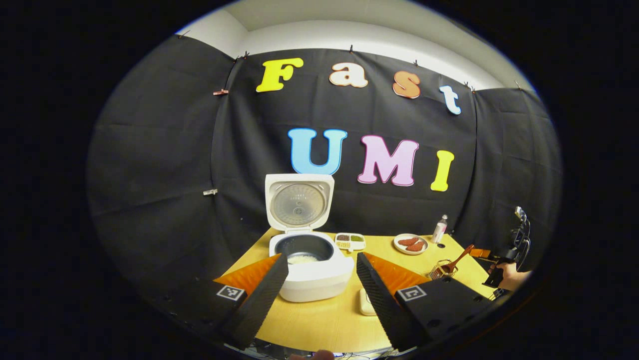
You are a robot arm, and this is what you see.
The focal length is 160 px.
Input: Work out how far the point at 399,235 is from the camera's viewpoint. Roughly is fine. Answer in a sentence.
Output: I'd estimate 0.81m.
Input: Is the distance from the camera to the point at 339,277 smaller than the distance from the camera to the point at 217,214? Return a boolean.
Output: True
Input: Compare the depth of the point at 189,226 and the point at 356,80. Which is farther? Answer in a sentence.
Output: The more distant is the point at 356,80.
Input: How far away from the viewer does the point at 301,121 sit? Roughly is fine. Answer in a sentence.
Output: The camera is 0.84m from the point at 301,121.
